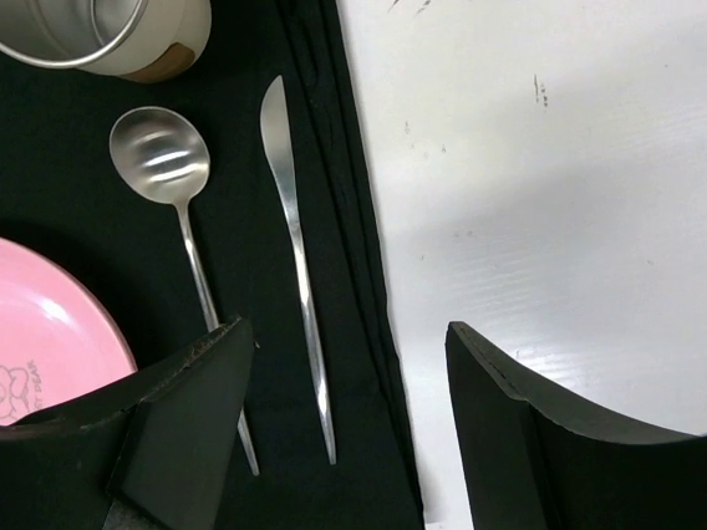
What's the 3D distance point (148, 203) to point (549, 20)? 232 mm
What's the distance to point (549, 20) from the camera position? 246 mm
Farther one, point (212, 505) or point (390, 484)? point (390, 484)
